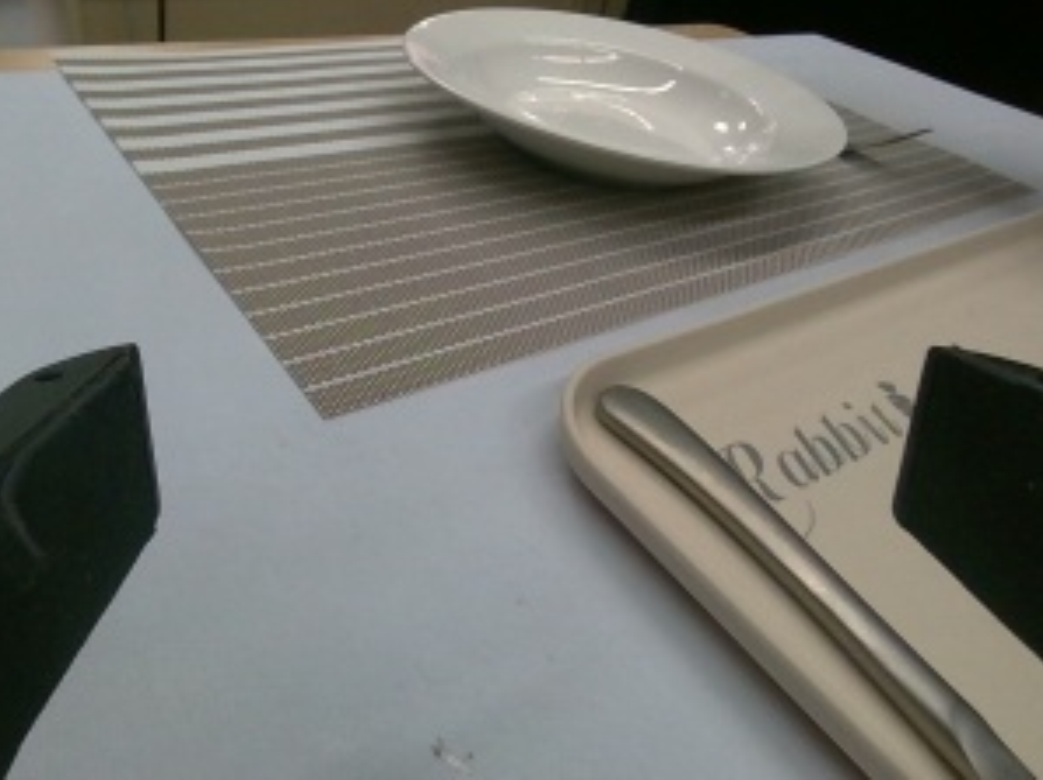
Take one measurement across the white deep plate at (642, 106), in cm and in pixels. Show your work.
Real size ≈ 19.5 cm
Opposite edges: (409, 59), (842, 146)
Size in the image = √((842 - 409)² + (146 - 59)²) = 442 px
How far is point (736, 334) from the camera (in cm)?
24.9
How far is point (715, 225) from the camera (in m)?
0.331
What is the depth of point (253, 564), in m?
0.163
